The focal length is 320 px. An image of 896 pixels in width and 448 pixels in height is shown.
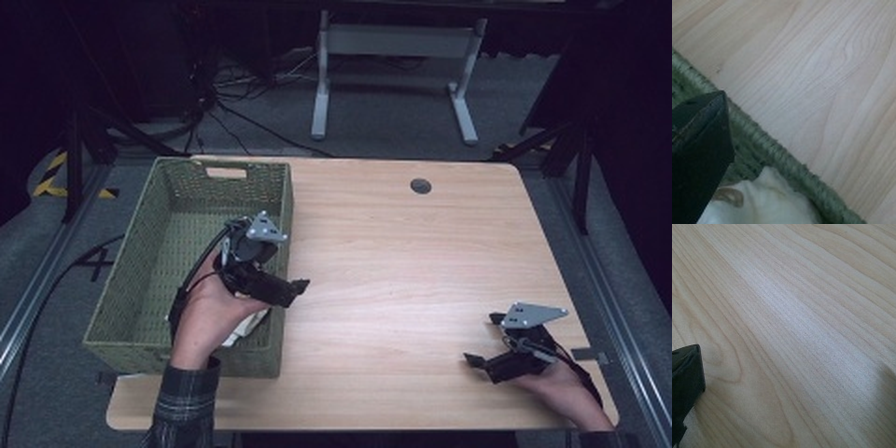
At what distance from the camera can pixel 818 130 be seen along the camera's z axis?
0.257 meters

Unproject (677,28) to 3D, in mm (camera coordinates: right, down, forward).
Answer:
(-100, -80, 324)

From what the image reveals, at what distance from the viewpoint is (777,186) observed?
21.6 cm

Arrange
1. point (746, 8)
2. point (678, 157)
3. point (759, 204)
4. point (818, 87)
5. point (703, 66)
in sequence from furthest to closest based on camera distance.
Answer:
point (746, 8) > point (703, 66) > point (818, 87) > point (759, 204) > point (678, 157)

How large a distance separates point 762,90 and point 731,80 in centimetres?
3.1

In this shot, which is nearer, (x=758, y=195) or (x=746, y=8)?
(x=758, y=195)

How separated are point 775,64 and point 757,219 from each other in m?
0.137

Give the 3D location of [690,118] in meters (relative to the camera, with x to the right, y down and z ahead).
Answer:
(-0.022, 0.002, 0.082)

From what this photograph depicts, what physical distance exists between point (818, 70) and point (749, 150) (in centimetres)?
9.1

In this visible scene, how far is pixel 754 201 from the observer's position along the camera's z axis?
8.41 inches

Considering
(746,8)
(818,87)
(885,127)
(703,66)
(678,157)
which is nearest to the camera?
(678,157)

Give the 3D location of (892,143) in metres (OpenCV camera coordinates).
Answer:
(0.086, 0.025, 0.241)

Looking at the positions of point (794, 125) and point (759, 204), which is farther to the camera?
point (794, 125)

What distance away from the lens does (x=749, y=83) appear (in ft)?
0.937

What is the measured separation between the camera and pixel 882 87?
0.263 m

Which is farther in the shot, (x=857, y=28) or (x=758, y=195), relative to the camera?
(x=857, y=28)

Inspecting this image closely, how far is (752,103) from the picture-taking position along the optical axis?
277 mm

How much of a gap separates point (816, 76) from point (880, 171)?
0.099m

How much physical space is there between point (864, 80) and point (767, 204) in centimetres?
13.1

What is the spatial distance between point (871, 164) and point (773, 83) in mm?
110

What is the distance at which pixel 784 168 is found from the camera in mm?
128

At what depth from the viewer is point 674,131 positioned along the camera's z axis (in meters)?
0.077

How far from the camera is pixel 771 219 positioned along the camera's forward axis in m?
0.210
